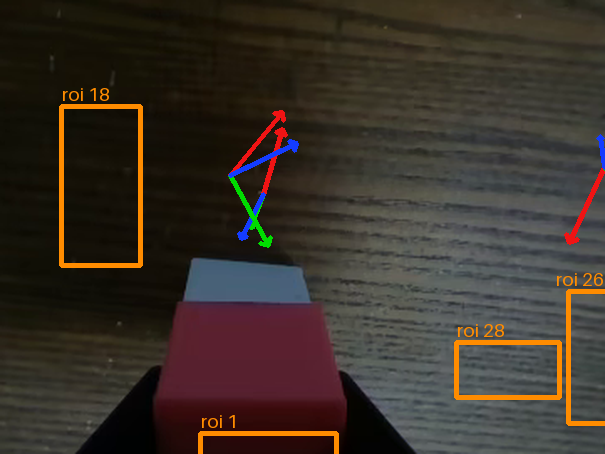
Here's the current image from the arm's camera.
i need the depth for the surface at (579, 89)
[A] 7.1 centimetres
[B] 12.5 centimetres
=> B
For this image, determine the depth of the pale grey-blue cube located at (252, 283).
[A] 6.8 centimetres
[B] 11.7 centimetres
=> B
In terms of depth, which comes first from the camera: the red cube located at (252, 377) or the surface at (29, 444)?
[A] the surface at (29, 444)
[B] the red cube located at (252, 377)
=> B
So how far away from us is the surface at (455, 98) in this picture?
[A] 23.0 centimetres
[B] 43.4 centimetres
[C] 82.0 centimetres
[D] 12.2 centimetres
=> D
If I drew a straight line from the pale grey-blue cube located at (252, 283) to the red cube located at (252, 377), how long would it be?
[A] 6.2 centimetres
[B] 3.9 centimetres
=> B
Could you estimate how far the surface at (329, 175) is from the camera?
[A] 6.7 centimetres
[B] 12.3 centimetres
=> B
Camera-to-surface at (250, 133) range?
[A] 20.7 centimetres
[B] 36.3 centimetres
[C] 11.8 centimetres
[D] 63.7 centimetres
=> C
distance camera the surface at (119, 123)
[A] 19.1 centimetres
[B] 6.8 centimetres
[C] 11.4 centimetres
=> C
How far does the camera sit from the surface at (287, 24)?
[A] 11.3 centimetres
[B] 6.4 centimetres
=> A
